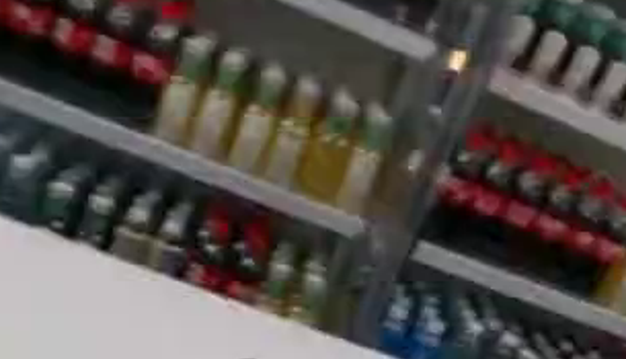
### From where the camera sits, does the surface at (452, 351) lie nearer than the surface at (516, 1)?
No.

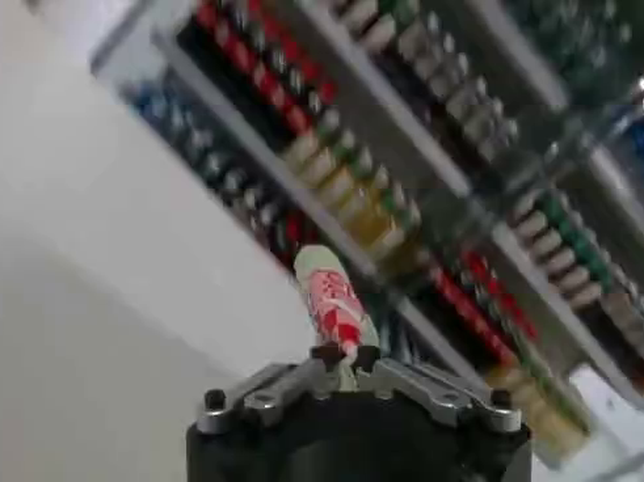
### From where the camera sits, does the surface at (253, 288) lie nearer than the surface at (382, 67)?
Yes.

